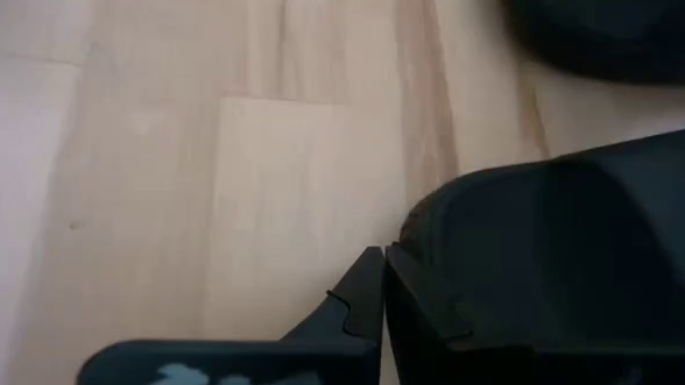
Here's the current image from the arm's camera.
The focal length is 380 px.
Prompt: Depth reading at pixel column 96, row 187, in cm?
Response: 11 centimeters

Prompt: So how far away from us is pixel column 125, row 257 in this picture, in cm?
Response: 11 centimeters

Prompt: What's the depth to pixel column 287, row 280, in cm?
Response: 12 centimeters

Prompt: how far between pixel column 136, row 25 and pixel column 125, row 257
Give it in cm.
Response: 8 centimeters

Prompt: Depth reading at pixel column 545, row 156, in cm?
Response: 16 centimeters

